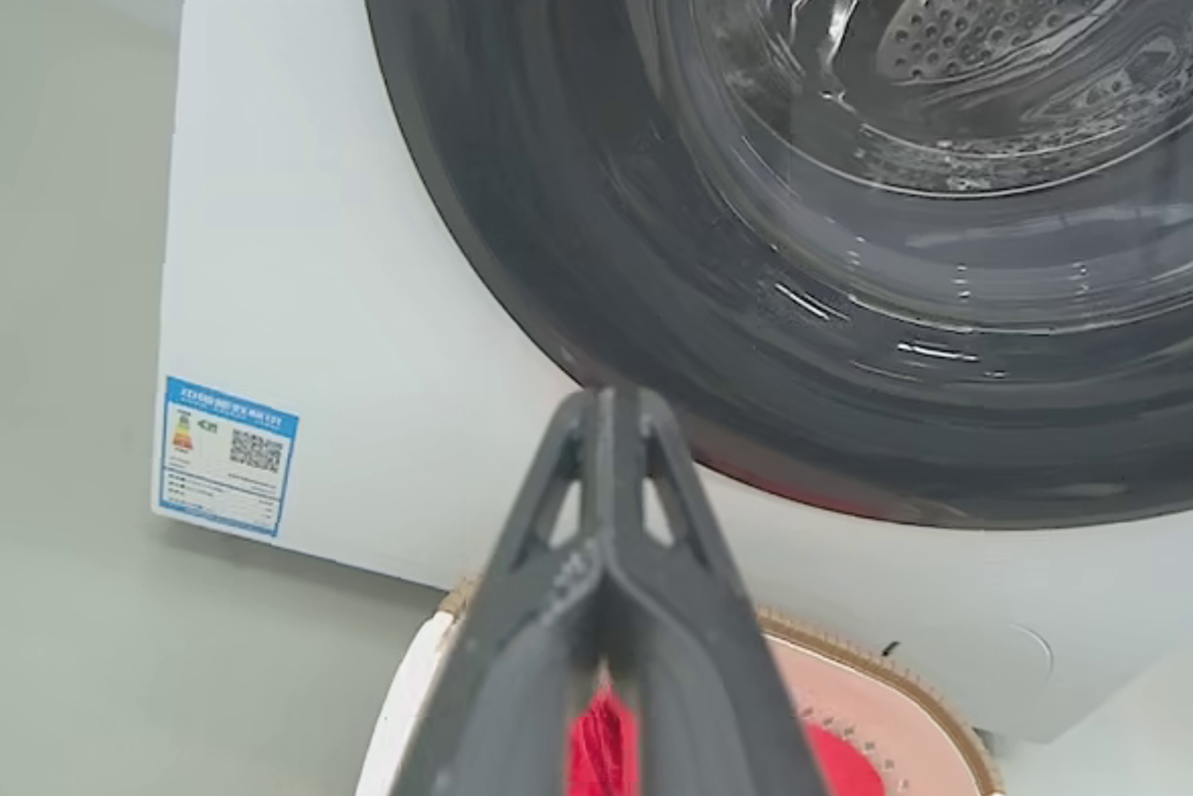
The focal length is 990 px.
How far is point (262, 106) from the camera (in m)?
0.399
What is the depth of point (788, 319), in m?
0.421
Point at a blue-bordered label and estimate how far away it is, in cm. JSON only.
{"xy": [231, 438], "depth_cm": 53.4}
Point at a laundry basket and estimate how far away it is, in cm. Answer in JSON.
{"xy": [861, 701], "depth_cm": 52.2}
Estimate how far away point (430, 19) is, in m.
0.343
